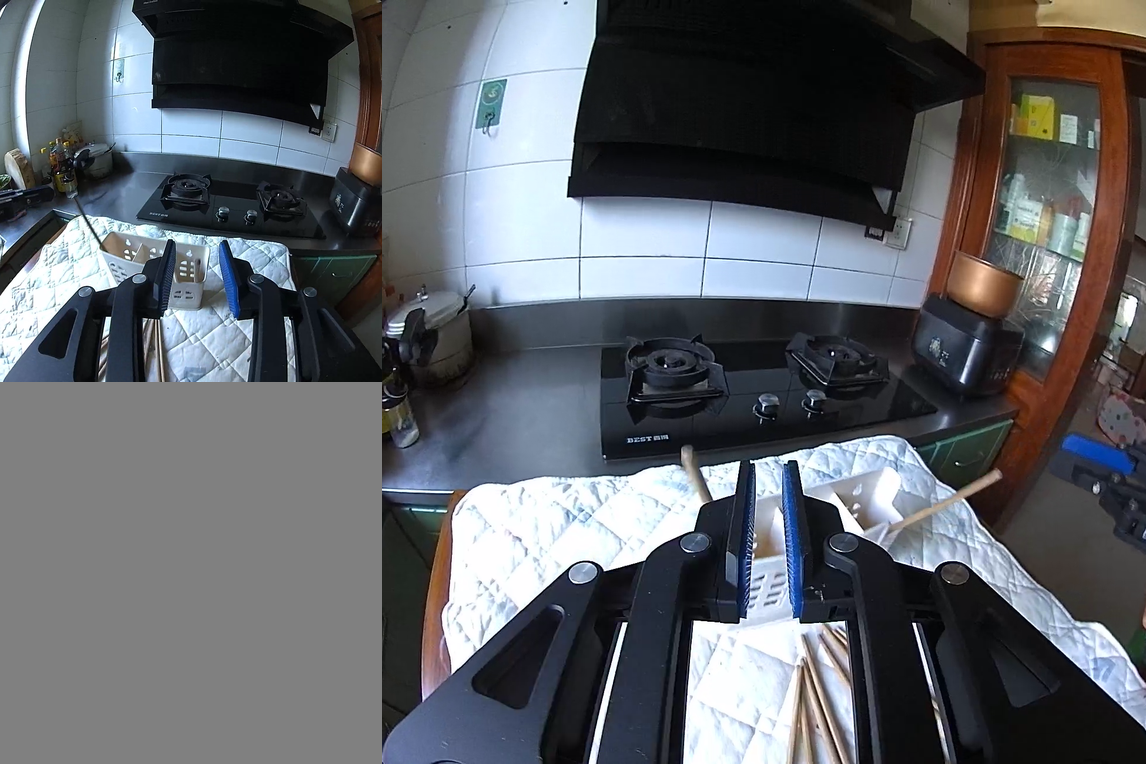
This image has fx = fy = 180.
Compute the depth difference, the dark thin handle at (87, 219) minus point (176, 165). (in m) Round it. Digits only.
-0.45
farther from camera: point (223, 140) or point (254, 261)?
point (223, 140)
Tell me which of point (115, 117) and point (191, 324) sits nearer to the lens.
point (191, 324)
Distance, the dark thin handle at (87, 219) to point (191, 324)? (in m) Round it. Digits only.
0.49
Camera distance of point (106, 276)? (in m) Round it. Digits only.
0.38
